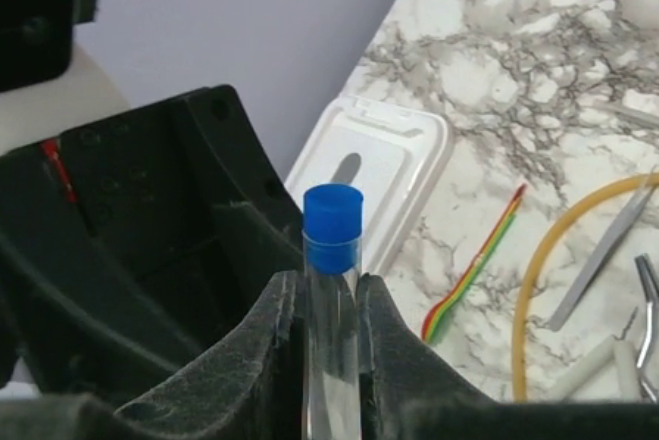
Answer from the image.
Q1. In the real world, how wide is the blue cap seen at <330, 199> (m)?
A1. approximately 0.012 m

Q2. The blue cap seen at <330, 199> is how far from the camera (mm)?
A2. approximately 138 mm

